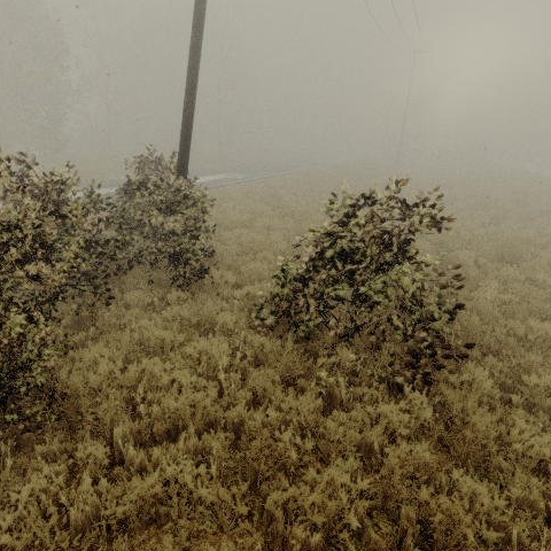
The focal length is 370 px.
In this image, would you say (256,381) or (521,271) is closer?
(256,381)

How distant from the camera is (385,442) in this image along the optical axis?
15.0 ft

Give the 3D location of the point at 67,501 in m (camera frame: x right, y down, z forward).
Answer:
(-2.02, 2.17, 3.48)

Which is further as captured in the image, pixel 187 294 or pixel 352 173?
pixel 352 173

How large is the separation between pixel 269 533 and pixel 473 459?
102 inches

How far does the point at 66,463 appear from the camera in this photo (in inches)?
158

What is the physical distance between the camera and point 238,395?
5107 millimetres

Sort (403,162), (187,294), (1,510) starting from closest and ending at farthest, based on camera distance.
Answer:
(1,510), (187,294), (403,162)

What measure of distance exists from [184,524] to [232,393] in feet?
5.67

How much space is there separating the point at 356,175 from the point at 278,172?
641cm

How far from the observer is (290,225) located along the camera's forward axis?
13.3 metres

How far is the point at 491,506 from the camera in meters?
3.86

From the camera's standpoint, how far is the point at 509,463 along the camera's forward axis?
183 inches

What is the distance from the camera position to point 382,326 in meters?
5.57

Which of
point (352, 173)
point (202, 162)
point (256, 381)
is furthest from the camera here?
point (202, 162)

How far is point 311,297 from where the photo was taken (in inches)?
229

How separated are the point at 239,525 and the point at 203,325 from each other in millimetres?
3887

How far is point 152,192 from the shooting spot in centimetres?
759

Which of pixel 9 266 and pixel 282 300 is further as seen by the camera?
pixel 282 300
